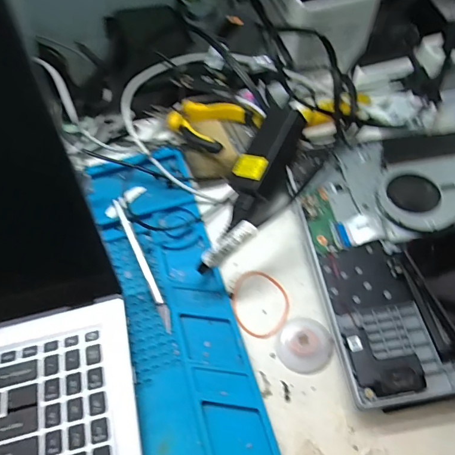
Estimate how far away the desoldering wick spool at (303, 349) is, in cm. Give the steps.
Edge pixels: (274, 346), (333, 346)
Physical size ≈ 4.7 cm
Apparent size = 333 - 274 = 59 px
Focal length ≈ 400 px
Distance = focal length · physical size / apparent size = 400 · 4.7 / 59 = 31.9 cm
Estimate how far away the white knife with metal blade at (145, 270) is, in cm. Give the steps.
Edge pixels: (116, 199), (171, 327)
Physical size ≈ 12.6 cm
Apparent size = √((171 - 116)² + (327 - 199)²) = 139 px
Distance = focal length · physical size / apparent size = 400 · 12.6 / 139 = 36.3 cm
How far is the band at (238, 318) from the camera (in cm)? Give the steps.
Edge pixels: (259, 270), (259, 339)
Physical size ≈ 5.9 cm
Apparent size = 339 - 270 = 69 px
Distance = focal length · physical size / apparent size = 400 · 5.9 / 69 = 34.2 cm
